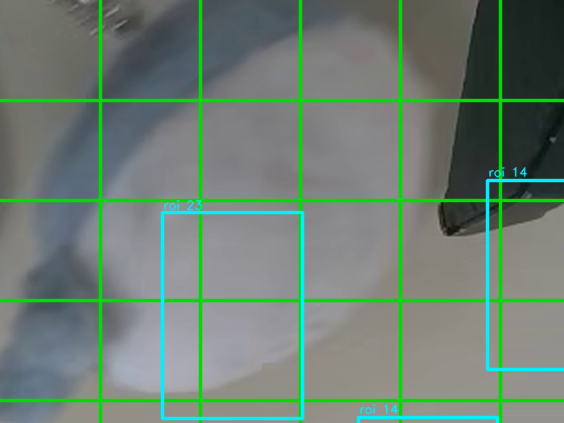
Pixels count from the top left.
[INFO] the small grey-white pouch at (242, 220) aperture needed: 65 mm
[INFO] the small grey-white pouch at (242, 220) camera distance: 125 mm
